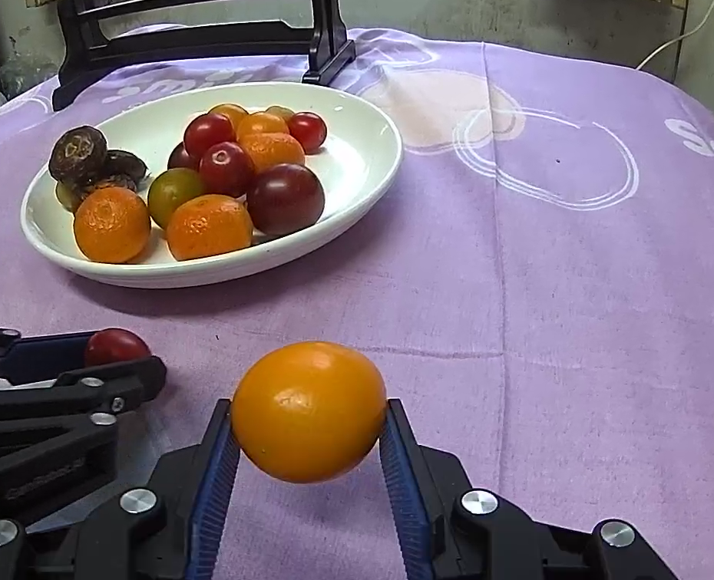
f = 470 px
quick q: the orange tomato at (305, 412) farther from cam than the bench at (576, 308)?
Nope.
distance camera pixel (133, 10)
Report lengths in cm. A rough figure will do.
About 45cm.
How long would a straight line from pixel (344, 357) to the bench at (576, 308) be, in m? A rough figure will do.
About 0.16m.
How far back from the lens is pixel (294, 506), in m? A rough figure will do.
About 0.16m.
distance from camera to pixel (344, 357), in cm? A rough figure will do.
About 11cm.
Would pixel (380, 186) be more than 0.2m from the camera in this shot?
Yep.
